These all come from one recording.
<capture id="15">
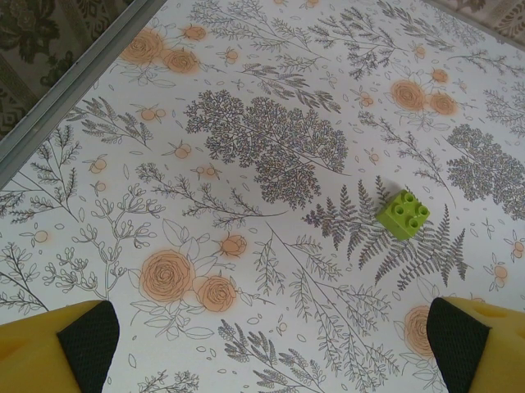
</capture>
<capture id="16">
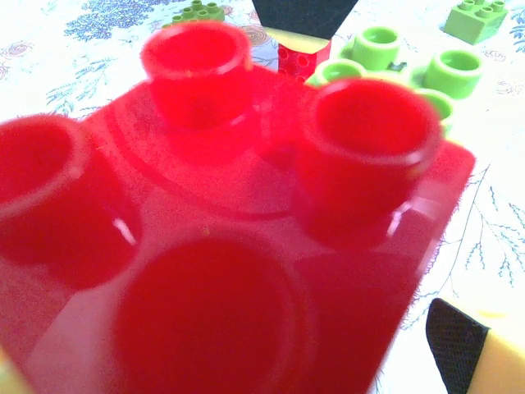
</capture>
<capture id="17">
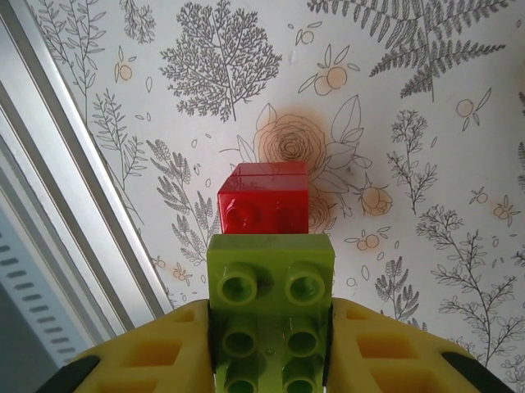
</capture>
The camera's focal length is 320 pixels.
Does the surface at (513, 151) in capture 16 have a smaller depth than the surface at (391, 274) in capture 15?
yep
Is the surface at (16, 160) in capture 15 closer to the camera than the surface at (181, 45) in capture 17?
nope
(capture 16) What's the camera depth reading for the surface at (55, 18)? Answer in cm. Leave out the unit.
30.8
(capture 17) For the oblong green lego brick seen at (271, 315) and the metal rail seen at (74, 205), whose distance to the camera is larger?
metal rail
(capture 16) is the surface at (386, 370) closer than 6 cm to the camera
nope
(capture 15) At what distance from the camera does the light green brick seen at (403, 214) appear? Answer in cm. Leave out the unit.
27.2
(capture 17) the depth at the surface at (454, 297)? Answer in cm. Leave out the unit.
20.2
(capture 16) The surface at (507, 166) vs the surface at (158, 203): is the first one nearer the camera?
nope
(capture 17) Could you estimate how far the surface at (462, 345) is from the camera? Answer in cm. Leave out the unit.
21.5
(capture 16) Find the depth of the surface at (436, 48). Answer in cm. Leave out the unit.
26.2
